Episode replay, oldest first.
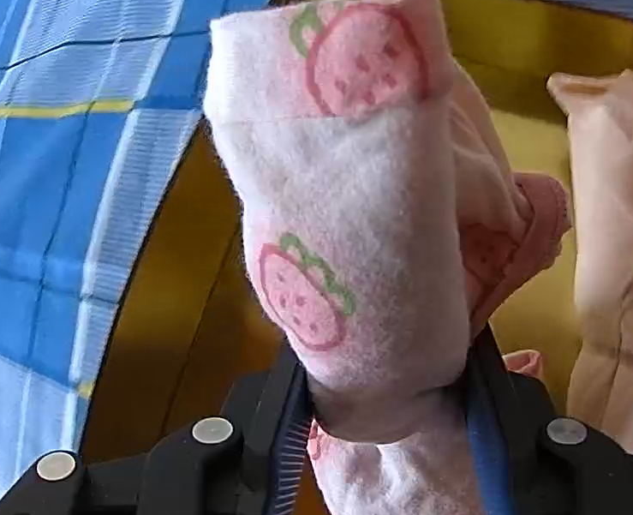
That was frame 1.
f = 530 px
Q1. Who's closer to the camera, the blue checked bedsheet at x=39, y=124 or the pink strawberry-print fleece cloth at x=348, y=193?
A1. pink strawberry-print fleece cloth

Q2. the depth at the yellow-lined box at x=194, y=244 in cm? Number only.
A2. 22.6

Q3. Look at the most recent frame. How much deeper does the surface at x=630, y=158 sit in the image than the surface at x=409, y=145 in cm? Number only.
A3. 7.2

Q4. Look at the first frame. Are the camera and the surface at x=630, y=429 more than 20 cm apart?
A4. no

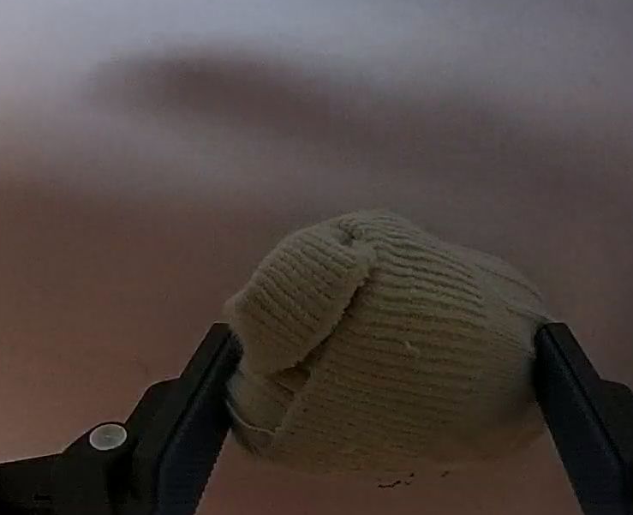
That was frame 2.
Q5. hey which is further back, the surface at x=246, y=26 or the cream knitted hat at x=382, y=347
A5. surface at x=246, y=26

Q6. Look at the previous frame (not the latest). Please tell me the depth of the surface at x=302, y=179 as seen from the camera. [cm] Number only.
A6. 7.9

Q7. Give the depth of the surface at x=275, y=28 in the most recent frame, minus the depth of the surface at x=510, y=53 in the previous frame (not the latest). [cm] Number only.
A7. -4.8

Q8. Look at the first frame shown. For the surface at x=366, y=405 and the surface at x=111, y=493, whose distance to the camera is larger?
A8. surface at x=366, y=405

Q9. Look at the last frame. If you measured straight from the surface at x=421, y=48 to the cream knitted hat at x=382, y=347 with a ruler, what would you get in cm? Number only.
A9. 9.2

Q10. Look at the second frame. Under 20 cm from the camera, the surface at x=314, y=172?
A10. yes

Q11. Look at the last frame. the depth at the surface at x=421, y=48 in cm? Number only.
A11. 14.1

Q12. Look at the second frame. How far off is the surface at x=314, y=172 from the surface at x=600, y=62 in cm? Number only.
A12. 9.5

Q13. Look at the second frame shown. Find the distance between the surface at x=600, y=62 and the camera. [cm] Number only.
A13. 13.8

